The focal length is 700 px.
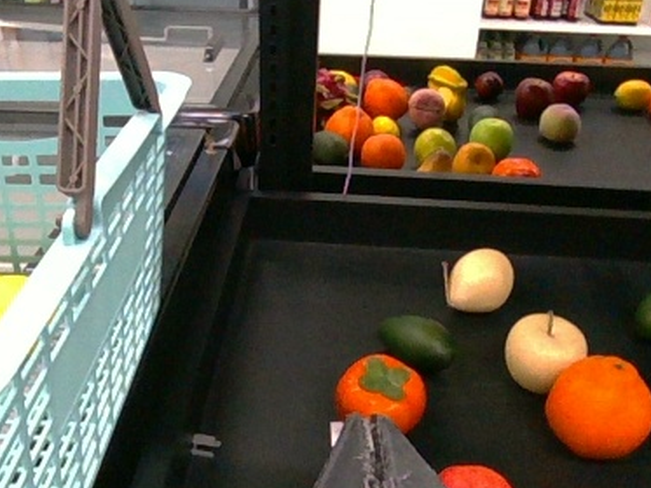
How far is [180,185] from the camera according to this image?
0.816 metres

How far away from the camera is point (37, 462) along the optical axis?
28.0 centimetres

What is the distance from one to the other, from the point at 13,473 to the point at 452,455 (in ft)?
1.551

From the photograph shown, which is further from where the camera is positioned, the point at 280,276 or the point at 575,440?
the point at 280,276

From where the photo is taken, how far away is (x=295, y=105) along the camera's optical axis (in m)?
0.967

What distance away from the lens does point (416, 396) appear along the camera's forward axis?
2.124 feet

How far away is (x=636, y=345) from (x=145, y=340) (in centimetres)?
58.6

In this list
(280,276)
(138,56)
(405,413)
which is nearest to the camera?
(138,56)

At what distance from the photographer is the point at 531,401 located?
718 millimetres

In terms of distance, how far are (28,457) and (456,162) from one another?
3.311 ft

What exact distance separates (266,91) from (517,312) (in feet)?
1.430

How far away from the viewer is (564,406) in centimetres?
64.2

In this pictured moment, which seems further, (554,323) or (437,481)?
(554,323)

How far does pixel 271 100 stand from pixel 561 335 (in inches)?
19.22

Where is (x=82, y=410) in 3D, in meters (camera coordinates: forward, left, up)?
(0.343, 0.123, -0.084)

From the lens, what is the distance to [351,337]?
0.807 meters

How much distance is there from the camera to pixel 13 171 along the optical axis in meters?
0.515

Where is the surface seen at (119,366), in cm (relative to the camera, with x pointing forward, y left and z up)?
(41.8, 12.6, -7.5)

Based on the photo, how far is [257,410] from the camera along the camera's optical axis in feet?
2.260

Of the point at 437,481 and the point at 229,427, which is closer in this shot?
the point at 437,481

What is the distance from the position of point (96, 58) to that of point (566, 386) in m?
0.527

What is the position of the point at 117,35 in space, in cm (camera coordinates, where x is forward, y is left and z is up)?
(34.2, 10.1, 10.1)

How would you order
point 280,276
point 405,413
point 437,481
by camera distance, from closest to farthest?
point 437,481 → point 405,413 → point 280,276
